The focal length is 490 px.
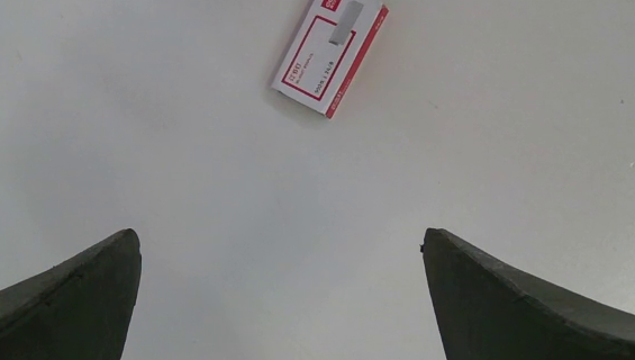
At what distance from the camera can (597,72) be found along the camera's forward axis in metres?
0.247

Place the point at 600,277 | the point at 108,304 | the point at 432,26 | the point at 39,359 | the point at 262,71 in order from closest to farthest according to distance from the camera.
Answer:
the point at 39,359 < the point at 108,304 < the point at 600,277 < the point at 432,26 < the point at 262,71

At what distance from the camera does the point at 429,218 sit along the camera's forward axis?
0.872ft

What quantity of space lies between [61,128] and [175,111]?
0.306 feet

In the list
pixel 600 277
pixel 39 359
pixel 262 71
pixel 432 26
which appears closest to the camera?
pixel 39 359

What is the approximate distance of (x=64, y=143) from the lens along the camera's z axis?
1.086 feet

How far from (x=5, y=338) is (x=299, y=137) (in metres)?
0.222

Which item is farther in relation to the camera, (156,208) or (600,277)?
(156,208)

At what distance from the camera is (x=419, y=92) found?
0.270 metres

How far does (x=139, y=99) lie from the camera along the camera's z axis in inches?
12.43

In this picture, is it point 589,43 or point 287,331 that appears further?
point 287,331

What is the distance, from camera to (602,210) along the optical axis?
0.802ft

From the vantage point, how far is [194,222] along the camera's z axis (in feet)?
0.991

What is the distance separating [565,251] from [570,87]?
8.2 centimetres

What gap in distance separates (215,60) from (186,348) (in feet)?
0.599

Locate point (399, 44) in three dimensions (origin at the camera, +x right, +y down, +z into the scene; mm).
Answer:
(45, -75, 273)

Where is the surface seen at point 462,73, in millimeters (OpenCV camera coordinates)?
(77, -57, 264)

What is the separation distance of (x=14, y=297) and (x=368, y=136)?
0.212 meters

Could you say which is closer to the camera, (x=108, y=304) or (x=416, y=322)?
(x=108, y=304)

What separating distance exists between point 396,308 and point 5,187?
29.3 centimetres

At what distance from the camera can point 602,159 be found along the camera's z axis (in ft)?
0.804

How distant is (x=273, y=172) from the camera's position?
0.290 m

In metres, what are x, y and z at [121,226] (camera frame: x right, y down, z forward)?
(-0.131, 0.031, 0.317)
